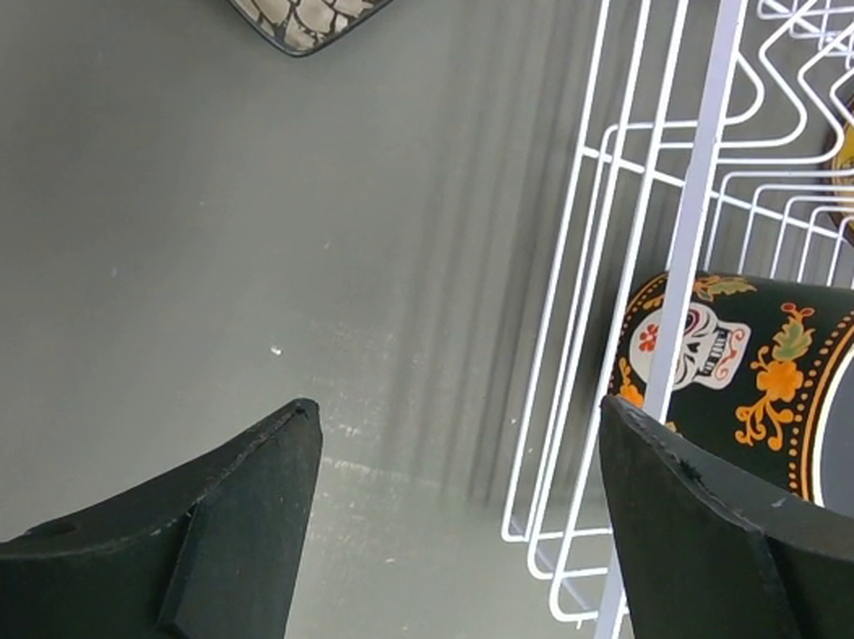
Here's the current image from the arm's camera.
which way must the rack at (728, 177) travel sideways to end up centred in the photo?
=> left
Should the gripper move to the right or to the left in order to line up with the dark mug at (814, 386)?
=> right
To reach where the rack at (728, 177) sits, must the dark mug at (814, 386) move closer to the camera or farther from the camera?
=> farther
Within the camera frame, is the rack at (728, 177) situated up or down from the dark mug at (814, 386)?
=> up
